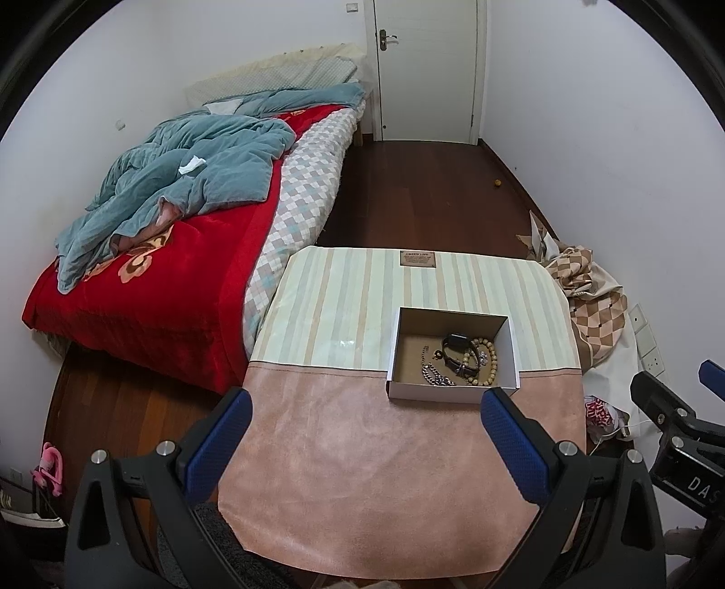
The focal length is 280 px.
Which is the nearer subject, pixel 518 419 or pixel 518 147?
pixel 518 419

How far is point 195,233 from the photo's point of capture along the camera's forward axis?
0.609 metres

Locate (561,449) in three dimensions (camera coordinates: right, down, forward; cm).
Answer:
(6.2, 4.5, 6.3)

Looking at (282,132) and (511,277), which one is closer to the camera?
(511,277)

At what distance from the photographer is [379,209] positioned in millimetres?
1483

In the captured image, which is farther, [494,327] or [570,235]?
[570,235]

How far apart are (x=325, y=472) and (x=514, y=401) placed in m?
0.312

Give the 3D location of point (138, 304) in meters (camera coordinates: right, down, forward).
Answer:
(-0.539, -0.007, 0.501)

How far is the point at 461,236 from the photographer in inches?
51.72

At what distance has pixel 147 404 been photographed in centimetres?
83.4

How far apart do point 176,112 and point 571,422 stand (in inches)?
121.65

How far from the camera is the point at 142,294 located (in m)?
0.505

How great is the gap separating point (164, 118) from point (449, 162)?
2.485 meters

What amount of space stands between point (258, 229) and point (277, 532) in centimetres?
60.6

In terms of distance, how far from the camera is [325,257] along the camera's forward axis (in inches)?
23.38

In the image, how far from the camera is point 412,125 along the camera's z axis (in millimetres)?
2025

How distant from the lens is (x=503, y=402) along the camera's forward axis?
0.095 m

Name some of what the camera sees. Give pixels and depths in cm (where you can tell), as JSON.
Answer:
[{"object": "small table", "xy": [363, 453], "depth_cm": 35.7}, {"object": "black watch", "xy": [458, 349], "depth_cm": 44.3}, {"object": "bed", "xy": [172, 272], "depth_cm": 52.1}, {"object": "wooden bead bracelet", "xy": [487, 367]}, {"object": "white door", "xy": [426, 68]}, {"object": "white cardboard box", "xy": [435, 393], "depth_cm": 36.2}]
